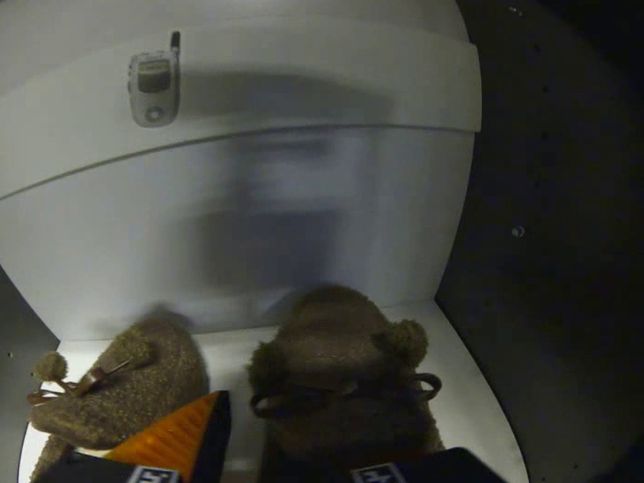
The range from the camera to the white floor at pixel column 235, row 350 is 201 millimetres.
The white shelf at pixel column 317, row 79 lies at roughly 122 millimetres from the camera.
Looking at pixel column 321, row 120 and the back wall at pixel column 225, row 235, the one further back is the back wall at pixel column 225, row 235.
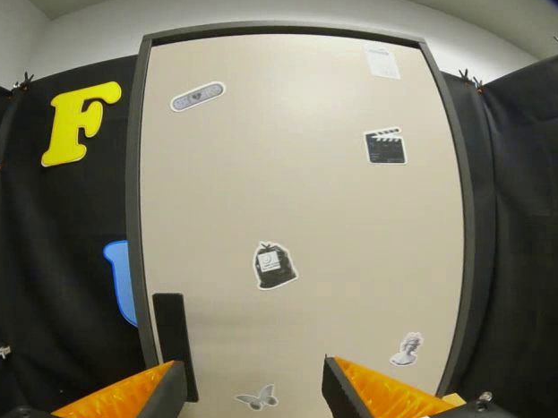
The range from the camera to pixel column 315, row 378 is 261 millimetres.
The dark vertical handle at pixel column 172, row 339 lies at roughly 260 millimetres from the camera.
Looking at pixel column 32, row 180 and pixel column 182, row 347, the one further back is pixel column 32, row 180.
